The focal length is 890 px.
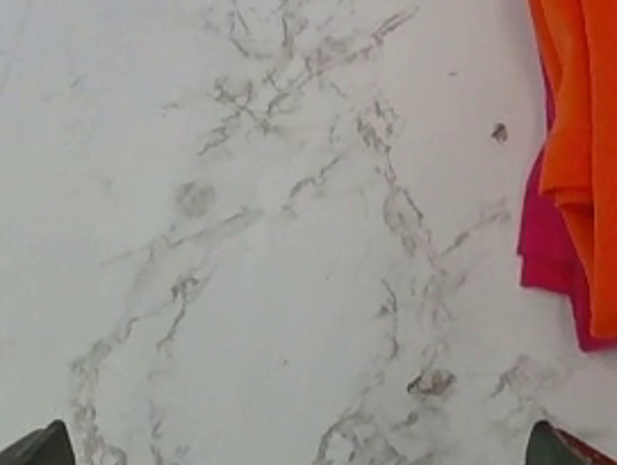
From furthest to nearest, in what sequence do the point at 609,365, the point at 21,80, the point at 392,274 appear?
the point at 21,80 > the point at 392,274 > the point at 609,365

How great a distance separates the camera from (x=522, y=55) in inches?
11.44

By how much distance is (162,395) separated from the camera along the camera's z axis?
255 mm

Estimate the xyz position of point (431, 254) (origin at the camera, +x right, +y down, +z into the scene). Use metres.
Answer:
(0.036, 0.007, 0.263)

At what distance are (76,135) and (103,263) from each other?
51 mm

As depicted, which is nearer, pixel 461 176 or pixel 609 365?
pixel 609 365

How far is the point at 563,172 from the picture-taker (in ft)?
0.728

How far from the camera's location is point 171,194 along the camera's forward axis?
0.287 metres

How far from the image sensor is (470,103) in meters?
0.285

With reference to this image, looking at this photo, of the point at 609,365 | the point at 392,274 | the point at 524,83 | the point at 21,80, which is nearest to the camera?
the point at 609,365

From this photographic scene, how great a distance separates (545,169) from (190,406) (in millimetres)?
117

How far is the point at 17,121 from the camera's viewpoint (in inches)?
12.26

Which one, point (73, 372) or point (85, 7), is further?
point (85, 7)

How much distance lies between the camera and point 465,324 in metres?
0.251

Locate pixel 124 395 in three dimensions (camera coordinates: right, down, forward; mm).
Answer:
(-54, 48, 257)

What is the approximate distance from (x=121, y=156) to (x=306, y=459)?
120 millimetres

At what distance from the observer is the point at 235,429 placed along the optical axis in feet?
0.810

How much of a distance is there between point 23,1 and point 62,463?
0.238 metres

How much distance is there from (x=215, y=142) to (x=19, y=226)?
0.069 metres

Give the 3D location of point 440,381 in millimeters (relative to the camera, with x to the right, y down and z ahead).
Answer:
(37, 41, 244)

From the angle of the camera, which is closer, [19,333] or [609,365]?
[609,365]

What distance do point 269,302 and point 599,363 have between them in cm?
9.5

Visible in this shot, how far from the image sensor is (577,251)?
226mm
